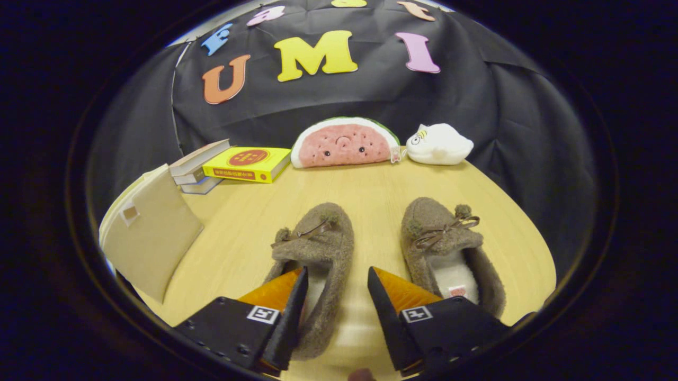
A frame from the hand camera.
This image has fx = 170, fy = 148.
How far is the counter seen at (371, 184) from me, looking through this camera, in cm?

37.9 cm

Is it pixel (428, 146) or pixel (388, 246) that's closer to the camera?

Pixel (388, 246)

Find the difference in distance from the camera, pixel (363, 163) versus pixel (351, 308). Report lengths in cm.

35.7 cm

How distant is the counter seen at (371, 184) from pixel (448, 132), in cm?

29.3 cm

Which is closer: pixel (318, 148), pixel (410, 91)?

Pixel (318, 148)

